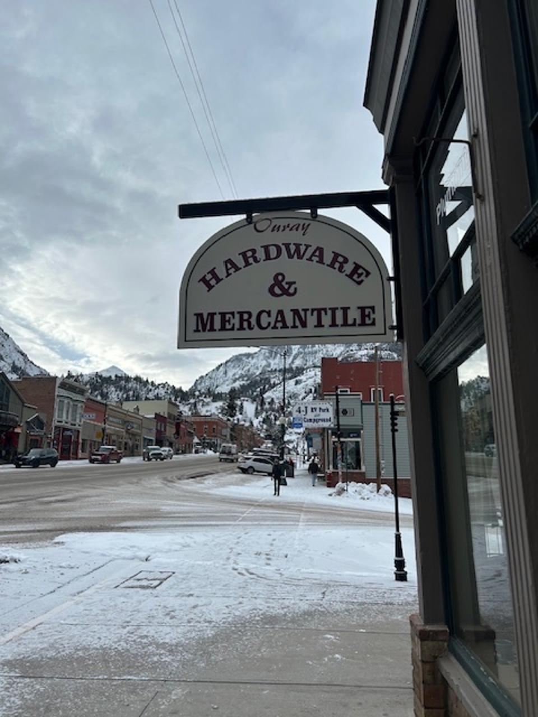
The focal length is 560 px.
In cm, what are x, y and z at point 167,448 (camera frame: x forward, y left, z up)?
(6588, 1197, -1071)

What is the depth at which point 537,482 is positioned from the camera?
1.99m

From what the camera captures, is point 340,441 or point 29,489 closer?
point 29,489

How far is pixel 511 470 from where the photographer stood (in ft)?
6.89

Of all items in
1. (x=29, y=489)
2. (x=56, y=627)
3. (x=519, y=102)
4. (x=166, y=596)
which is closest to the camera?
(x=519, y=102)

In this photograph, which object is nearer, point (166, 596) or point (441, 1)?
point (441, 1)

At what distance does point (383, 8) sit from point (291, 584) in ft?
22.3

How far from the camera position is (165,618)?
6156 mm

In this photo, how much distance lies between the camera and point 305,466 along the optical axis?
7631 centimetres

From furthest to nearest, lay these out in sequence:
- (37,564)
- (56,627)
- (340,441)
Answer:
(340,441) > (37,564) > (56,627)

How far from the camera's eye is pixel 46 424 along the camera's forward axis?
54.8 metres

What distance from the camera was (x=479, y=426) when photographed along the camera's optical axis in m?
3.06

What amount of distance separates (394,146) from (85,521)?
12432 mm

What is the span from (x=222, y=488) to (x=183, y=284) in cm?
2384

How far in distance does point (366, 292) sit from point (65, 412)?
193 feet

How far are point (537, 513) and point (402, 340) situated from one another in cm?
221

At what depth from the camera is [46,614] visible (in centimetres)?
627

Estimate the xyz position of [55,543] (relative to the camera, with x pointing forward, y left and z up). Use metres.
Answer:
(10.61, 4.06, -3.53)

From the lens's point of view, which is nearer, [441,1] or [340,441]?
[441,1]

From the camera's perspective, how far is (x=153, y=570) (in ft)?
28.1

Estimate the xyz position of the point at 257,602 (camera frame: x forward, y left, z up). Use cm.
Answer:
(679, 14, -298)

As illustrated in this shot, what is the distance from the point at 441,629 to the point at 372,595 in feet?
12.7

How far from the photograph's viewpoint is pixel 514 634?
2592mm
